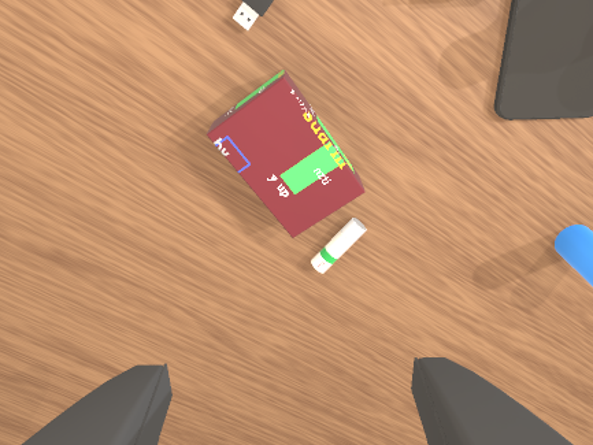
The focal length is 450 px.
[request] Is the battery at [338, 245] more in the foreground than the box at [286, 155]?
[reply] no
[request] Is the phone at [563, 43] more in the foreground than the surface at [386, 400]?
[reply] yes
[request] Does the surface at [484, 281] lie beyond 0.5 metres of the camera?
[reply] no
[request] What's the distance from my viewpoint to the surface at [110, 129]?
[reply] 31.8 centimetres
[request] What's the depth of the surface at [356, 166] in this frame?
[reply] 33.5 centimetres
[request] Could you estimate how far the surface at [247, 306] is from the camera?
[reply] 39.2 centimetres
